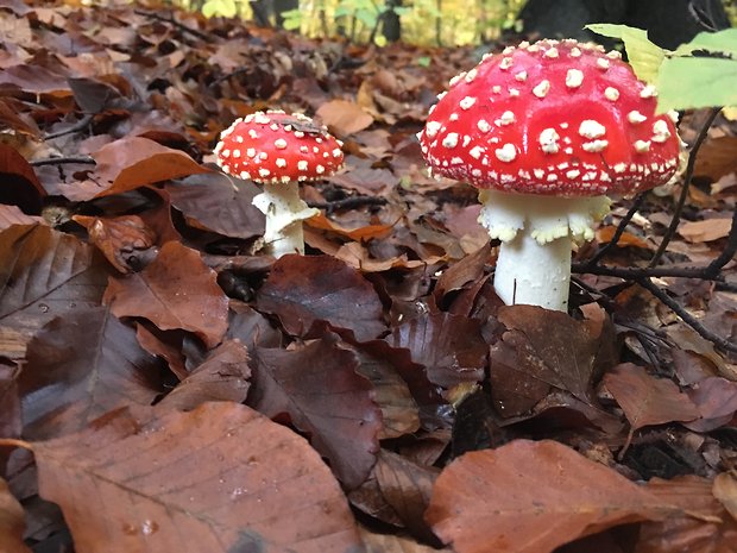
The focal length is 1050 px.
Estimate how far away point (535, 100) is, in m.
0.42
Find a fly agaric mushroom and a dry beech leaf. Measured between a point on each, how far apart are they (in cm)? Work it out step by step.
Fly agaric mushroom: pixel (547, 154), depth ≈ 41.1 cm
Dry beech leaf: pixel (321, 402), depth ≈ 37.8 cm
Offset in the image plane ≈ 12.8 cm
Depth offset = 41.1 - 37.8 = 3.3 cm
Straight-line distance = sqrt(offset in the image plane^2 + depth offset^2) = sqrt(12.8^2 + 3.3^2) = 13.2 cm
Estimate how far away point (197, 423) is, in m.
0.34
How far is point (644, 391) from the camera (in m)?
0.42
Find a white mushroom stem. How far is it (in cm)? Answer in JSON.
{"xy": [537, 243], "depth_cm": 47.6}
